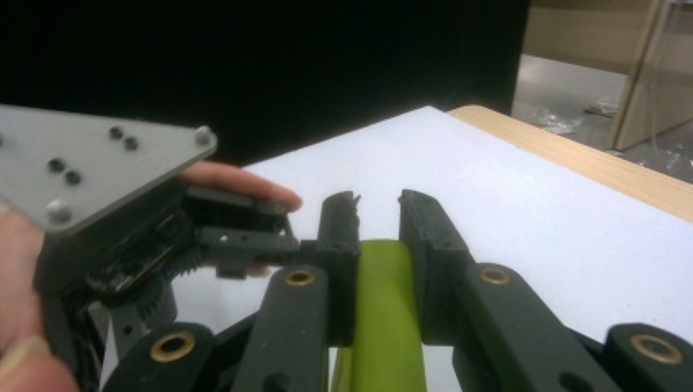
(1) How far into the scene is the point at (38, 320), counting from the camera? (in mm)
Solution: ~132 millimetres
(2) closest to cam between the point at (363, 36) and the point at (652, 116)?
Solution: The point at (363, 36)
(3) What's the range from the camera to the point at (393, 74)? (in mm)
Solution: ~1132 millimetres
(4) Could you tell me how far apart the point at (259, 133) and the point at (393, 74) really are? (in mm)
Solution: ~481 millimetres
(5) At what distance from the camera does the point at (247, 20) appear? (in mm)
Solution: ~820 millimetres
